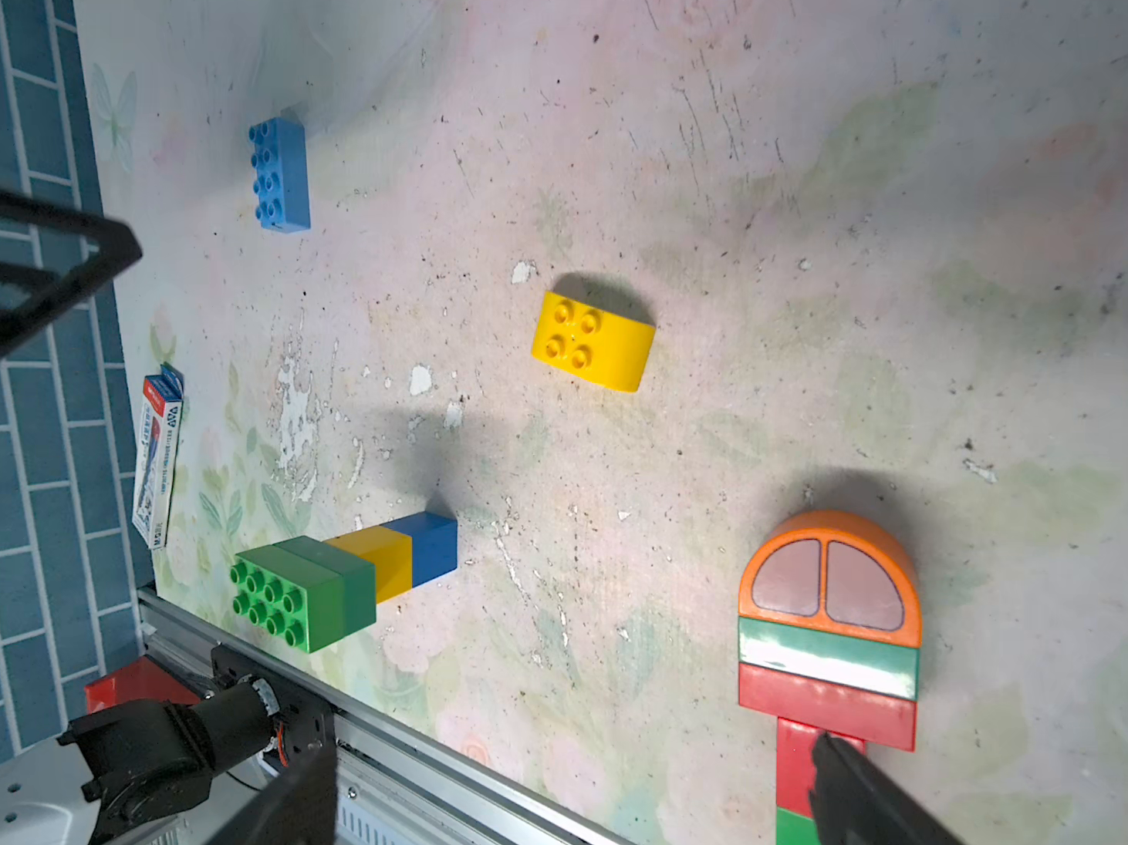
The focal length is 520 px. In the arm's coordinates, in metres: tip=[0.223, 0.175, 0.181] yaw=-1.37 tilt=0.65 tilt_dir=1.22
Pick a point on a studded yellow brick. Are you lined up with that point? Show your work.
Studded yellow brick: pixel (592, 343)
Going straight down, the gripper lands at: (750, 562)
Gap right in the image ≈ -0.080 m
Gap up in the image ≈ 0.083 m
Image right, in the arm's axes = (cos(yaw), sin(yaw)) = (cos(-1.37), sin(-1.37)) = (0.199, -0.980)
Image up, in the arm's axes = (-sin(yaw), cos(yaw)) = (0.980, 0.199)
Move = gap right · image right + gap up · image up = -0.080 · (0.199, -0.980) + 0.083 · (0.980, 0.199) = (0.065, 0.095) m
Goal = tip + move = (0.223, 0.175) + (0.065, 0.095) = (0.288, 0.270) m
Distance to move = √(0.065² + 0.095²) = 0.115 m
Lined up (within 0.02 m)? 0.115 ≥ 0.02, so no
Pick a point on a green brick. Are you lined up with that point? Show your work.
Green brick: pixel (356, 571)
Going straight down, the gripper lands at: (750, 562)
Gap right in the image ≈ -0.178 m
Gap up in the image ≈ -0.024 m
Image right, in the arm's axes = (cos(yaw), sin(yaw)) = (cos(-1.37), sin(-1.37)) = (0.199, -0.980)
Image up, in the arm's axes = (-sin(yaw), cos(yaw)) = (0.980, 0.199)
Move = gap right · image right + gap up · image up = -0.178 · (0.199, -0.980) + (-0.024) · (0.980, 0.199) = (-0.059, 0.170) m
Goal = tip + move = (0.223, 0.175) + (-0.059, 0.170) = (0.164, 0.345) m
Distance to move = √((-0.059)² + 0.170²) = 0.180 m
Lined up (within 0.02 m)? 0.180 ≥ 0.02, so no
